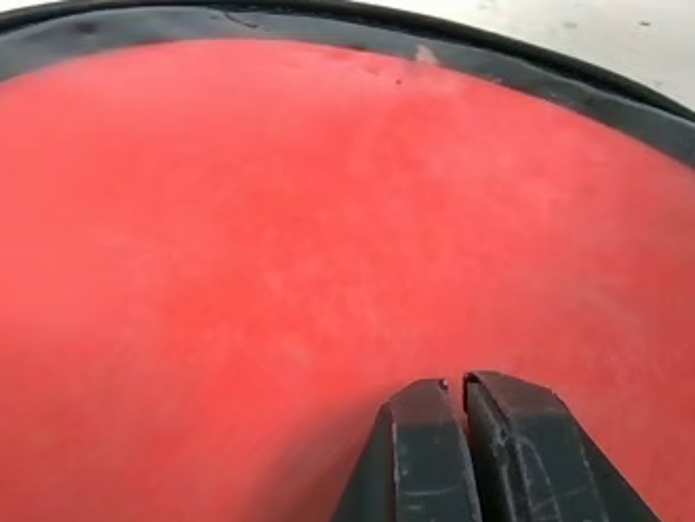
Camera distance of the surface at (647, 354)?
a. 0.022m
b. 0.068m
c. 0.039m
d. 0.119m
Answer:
d. 0.119m
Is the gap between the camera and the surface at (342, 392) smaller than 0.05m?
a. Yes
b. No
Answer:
b. No
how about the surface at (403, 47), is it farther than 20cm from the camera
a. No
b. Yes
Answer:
a. No
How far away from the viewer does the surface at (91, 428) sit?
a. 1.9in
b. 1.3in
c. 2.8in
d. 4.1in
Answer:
d. 4.1in
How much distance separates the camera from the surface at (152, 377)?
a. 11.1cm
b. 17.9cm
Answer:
a. 11.1cm
